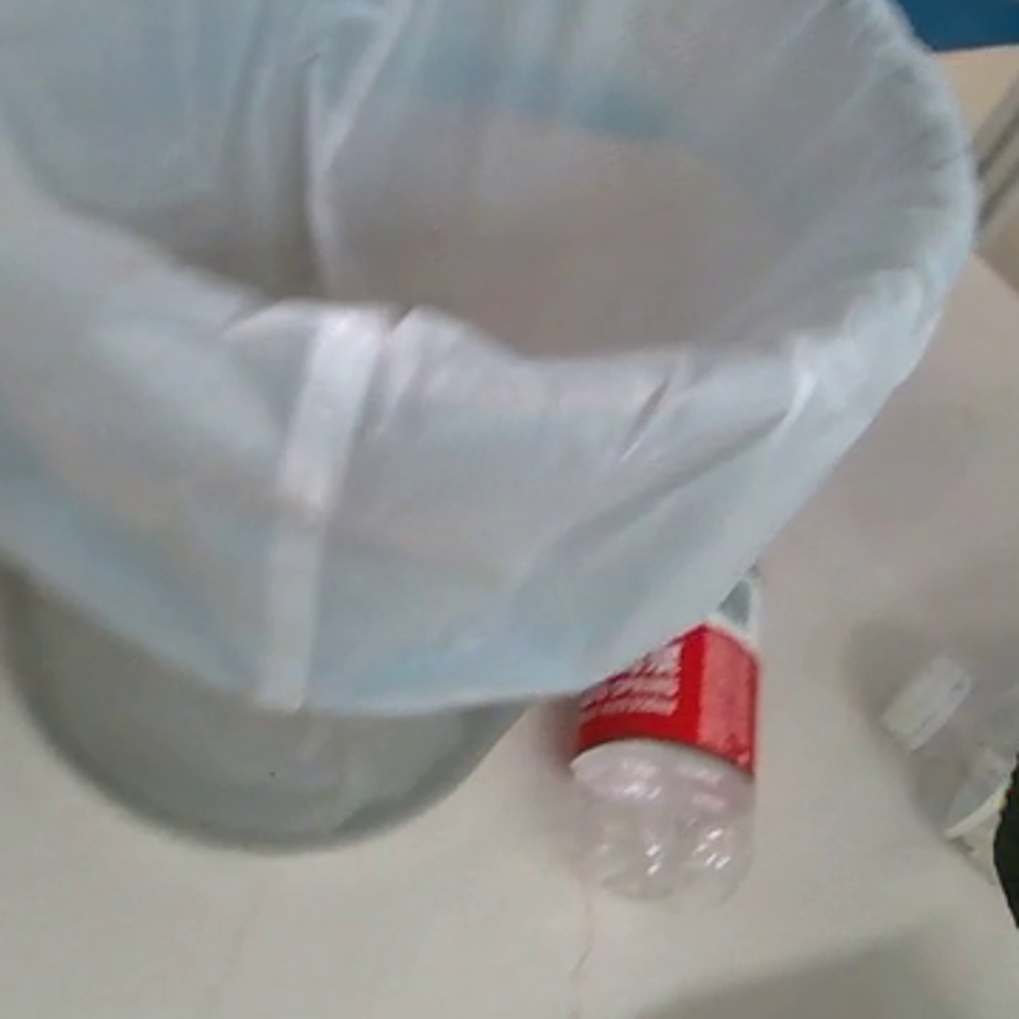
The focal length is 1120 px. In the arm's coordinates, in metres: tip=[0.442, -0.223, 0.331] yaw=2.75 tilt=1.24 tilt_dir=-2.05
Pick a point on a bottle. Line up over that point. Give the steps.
Bottle: at (665, 739)
Spot straight below the gripper: below the image
Gap right in the image ~ 0.142 m
Gap up in the image ~ 0.146 m
Image right, in the arm's axes = (cos(yaw), sin(yaw)) = (cos(2.75), sin(2.75)) = (-0.924, 0.382)
Image up, in the arm's axes = (-sin(yaw), cos(yaw)) = (-0.382, -0.924)
Move = gap right * image right + gap up * image up = 0.142 * (-0.924, 0.382) + 0.146 * (-0.382, -0.924) = (-0.187, -0.081) m
Goal = tip + move = (0.442, -0.223) + (-0.187, -0.081) = (0.255, -0.304) m
Length of the move = sqrt((-0.187)**2 + (-0.081)**2) = 0.204 m
Lined up before moving (within 0.02 m)? 0.204 >= 0.02, so no
